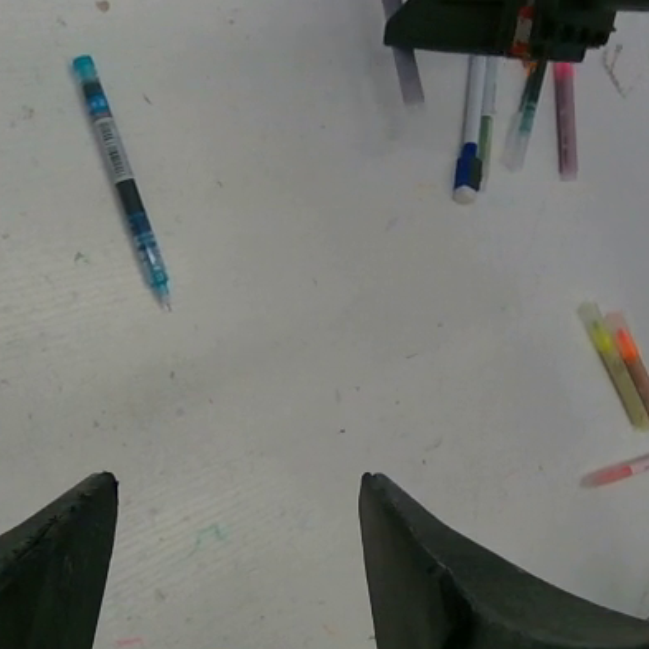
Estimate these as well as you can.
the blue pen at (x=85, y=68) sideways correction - Left 79 mm.
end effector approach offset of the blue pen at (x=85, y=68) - 221 mm.
